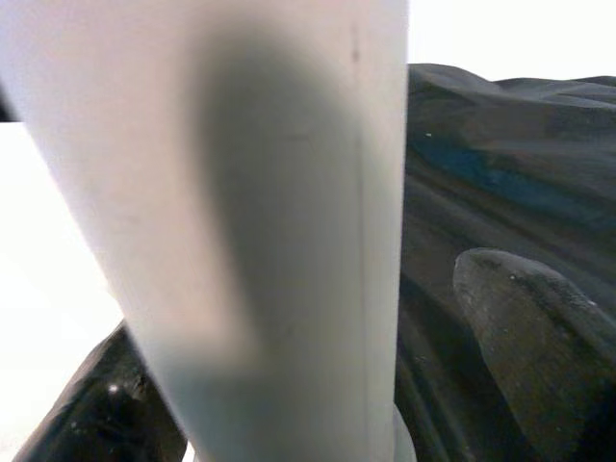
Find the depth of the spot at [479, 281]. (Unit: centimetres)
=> In camera coordinates, the spot at [479, 281] has a depth of 8.5 cm.
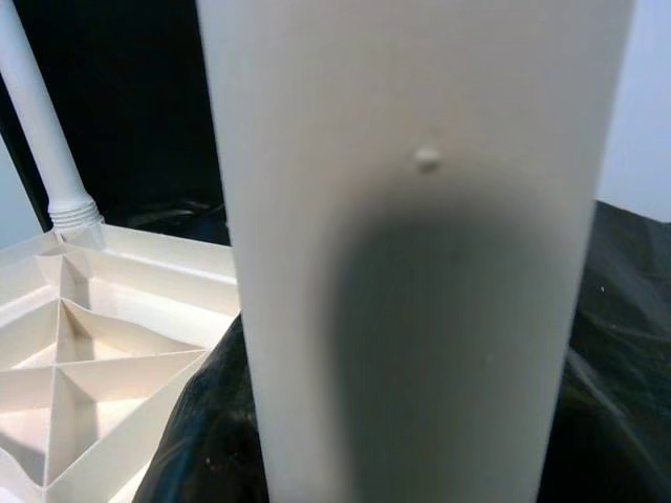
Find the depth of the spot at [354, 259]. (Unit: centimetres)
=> In camera coordinates, the spot at [354, 259] has a depth of 4.9 cm.
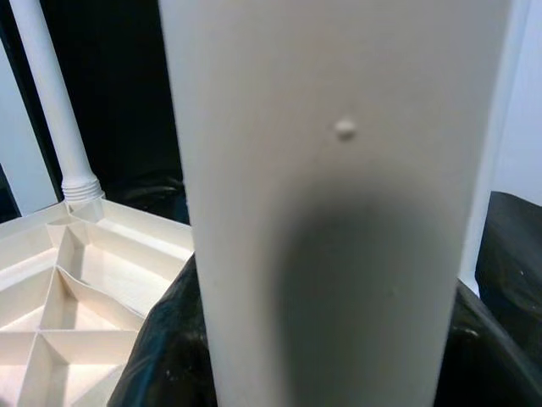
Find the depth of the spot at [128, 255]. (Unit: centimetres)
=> In camera coordinates, the spot at [128, 255] has a depth of 41.5 cm.
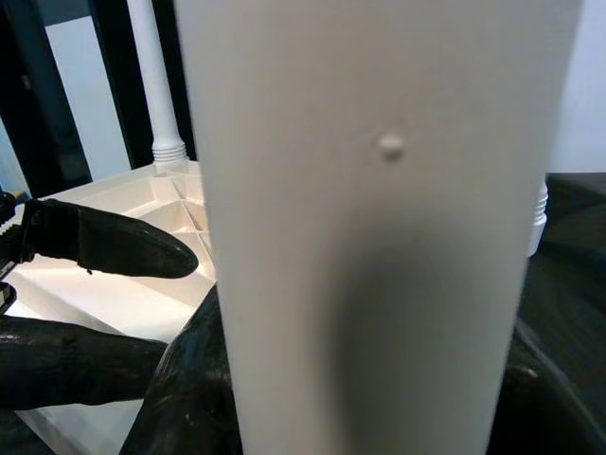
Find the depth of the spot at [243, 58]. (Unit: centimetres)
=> In camera coordinates, the spot at [243, 58] has a depth of 4.2 cm.
